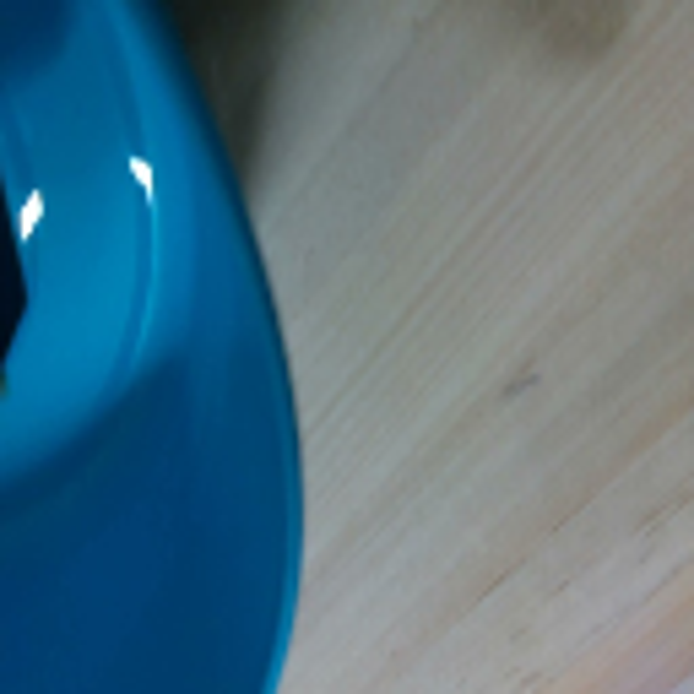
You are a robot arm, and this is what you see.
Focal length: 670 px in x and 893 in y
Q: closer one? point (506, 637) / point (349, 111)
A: Point (349, 111)
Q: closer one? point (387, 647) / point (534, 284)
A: Point (534, 284)
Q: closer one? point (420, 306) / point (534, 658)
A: Point (420, 306)
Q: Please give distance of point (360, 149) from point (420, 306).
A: Around 0.9 in
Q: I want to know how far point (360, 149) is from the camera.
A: Around 3.6 in
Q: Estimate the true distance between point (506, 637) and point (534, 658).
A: Around 0.4 in
